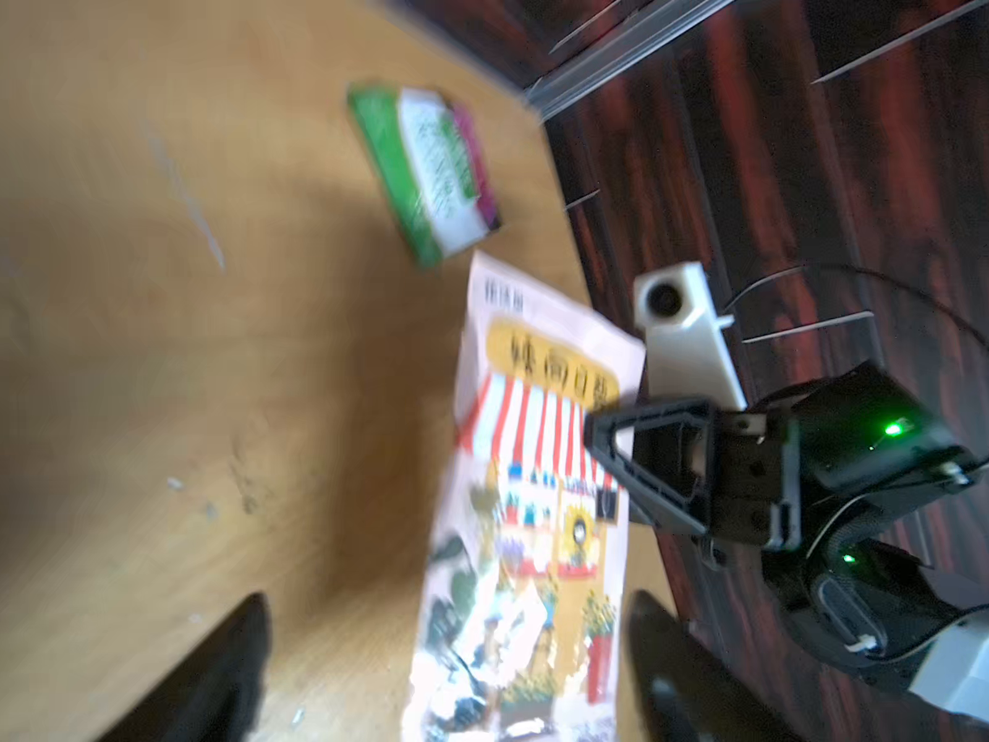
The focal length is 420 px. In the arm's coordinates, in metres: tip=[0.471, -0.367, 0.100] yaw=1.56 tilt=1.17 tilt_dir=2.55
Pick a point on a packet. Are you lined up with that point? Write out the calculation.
Packet: at (418, 130)
Where the gripper would land if it went straight down: (241, 597)
Error right in the picture ≈ 0.067 m
Error up in the picture ≈ 0.272 m
Picture right, in the arm's axes = (cos(yaw), sin(yaw)) = (cos(1.56), sin(1.56)) = (0.011, 1.000)
Picture up, in the arm's axes = (-sin(yaw), cos(yaw)) = (-1.000, 0.011)
Move = error right · picture right + error up · picture up = 0.067 · (0.011, 1.000) + 0.272 · (-1.000, 0.011) = (-0.271, 0.070) m
Target = tip + move = (0.471, -0.367) + (-0.271, 0.070) = (0.200, -0.297) m
Length of the move = √((-0.271)² + 0.070²) = 0.280 m
Lined up (within 0.02 m)? 0.280 ≥ 0.02, so no
